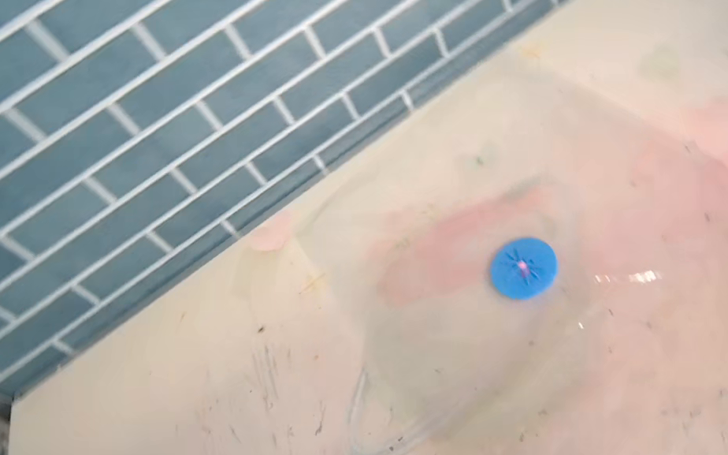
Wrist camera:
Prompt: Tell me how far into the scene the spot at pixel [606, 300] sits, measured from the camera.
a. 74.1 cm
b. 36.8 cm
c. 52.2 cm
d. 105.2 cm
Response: b

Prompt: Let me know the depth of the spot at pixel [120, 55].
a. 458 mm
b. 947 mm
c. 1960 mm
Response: a

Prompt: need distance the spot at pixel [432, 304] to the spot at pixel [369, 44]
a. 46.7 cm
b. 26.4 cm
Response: b

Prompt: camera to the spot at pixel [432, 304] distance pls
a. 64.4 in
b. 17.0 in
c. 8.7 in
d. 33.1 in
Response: b

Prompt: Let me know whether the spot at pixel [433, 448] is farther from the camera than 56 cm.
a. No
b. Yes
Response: a

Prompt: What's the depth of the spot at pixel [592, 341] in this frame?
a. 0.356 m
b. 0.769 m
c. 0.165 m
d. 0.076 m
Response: a

